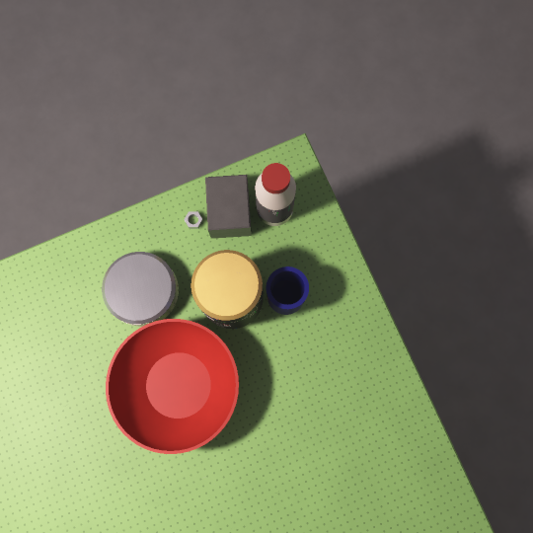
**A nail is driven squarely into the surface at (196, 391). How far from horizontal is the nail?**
90 degrees

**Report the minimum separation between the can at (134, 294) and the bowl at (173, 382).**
1.4 cm

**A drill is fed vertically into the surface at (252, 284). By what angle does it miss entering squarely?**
0 degrees

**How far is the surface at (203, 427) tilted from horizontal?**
56 degrees

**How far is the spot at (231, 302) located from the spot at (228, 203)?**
13.9 cm

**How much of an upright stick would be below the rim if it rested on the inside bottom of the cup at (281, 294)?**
5.9 cm

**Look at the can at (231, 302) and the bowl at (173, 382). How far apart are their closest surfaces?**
1.0 cm

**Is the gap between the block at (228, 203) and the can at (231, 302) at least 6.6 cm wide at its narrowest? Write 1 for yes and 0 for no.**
0

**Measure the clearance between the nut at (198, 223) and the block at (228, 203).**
0.9 cm

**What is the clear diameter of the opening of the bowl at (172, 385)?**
13.8 cm

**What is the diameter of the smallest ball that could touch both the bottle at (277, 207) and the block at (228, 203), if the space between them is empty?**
0.8 cm

